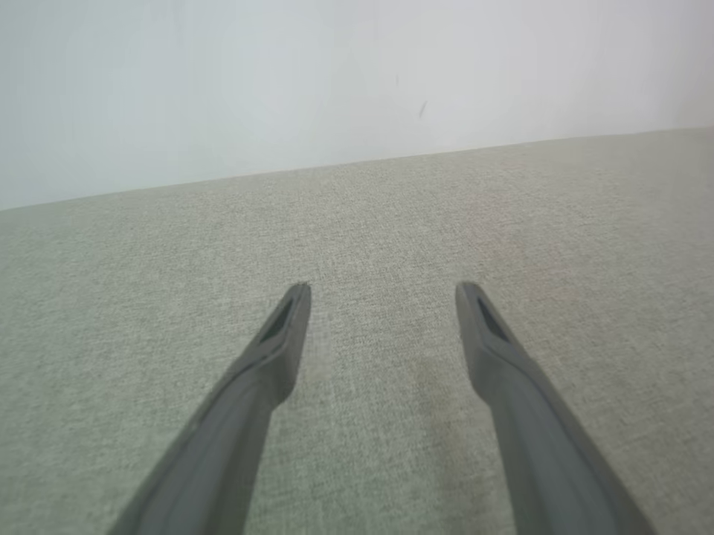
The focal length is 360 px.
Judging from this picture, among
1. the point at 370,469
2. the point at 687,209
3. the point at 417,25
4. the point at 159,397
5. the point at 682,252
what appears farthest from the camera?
the point at 417,25

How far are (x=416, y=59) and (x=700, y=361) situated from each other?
0.453 m

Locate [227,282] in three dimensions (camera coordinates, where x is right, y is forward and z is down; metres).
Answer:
(-0.067, 0.191, 0.008)

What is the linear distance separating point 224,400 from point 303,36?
1.531 feet

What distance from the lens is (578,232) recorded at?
0.211m

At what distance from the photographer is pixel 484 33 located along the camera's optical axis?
45.9 cm

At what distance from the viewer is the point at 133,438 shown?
0.416 feet

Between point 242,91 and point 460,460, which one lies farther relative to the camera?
point 242,91

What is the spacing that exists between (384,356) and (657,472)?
4.04 inches

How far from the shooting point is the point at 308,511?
10.7cm

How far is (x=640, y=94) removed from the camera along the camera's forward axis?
1.754 ft

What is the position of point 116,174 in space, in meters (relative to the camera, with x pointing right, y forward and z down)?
(-0.304, 0.472, -0.118)

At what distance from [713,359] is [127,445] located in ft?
0.764

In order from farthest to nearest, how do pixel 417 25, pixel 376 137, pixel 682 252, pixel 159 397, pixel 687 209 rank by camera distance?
pixel 376 137
pixel 417 25
pixel 687 209
pixel 682 252
pixel 159 397

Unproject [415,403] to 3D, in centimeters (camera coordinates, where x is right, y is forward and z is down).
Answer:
(2.2, 13.3, 5.1)

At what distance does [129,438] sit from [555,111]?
0.631 m

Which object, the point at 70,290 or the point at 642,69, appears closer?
the point at 70,290

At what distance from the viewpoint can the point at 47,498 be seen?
0.371 feet

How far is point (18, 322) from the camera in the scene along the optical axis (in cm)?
17.9

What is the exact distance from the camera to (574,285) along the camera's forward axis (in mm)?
175

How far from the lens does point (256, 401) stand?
0.244 feet

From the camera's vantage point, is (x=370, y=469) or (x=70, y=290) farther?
(x=70, y=290)

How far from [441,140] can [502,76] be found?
0.116 m
